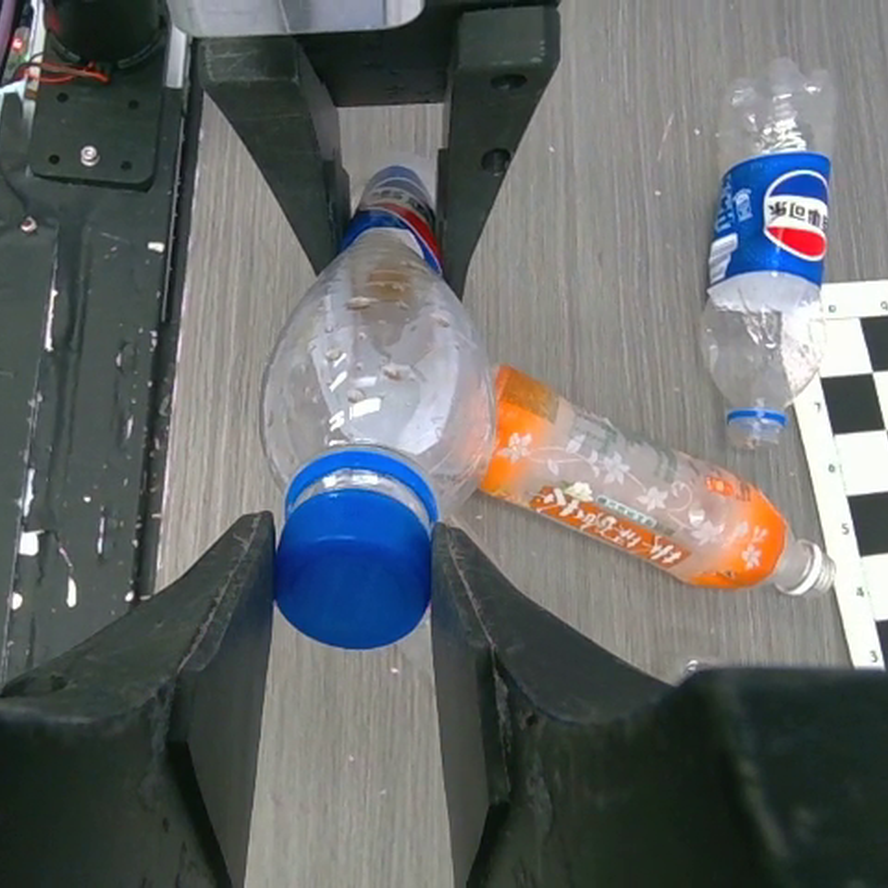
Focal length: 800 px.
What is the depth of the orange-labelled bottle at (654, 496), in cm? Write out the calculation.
True size: about 5.7 cm
Edge pixels: (628, 552), (676, 452)
Size in pixels = sqrt((676 - 628)^2 + (552 - 452)^2) = 111 px
Distance from the camera = focal length * true size / size in pixels = 800 * 5.7 / 111 = 41.1 cm
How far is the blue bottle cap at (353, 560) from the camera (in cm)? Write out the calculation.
True size: about 3.0 cm
Edge pixels: (353, 489), (353, 648)
Size in pixels = 648 - 489 = 159 px
Distance from the camera = focal length * true size / size in pixels = 800 * 3.0 / 159 = 15.1 cm
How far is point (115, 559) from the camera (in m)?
0.42
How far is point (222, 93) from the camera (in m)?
0.18
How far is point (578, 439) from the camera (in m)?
0.40
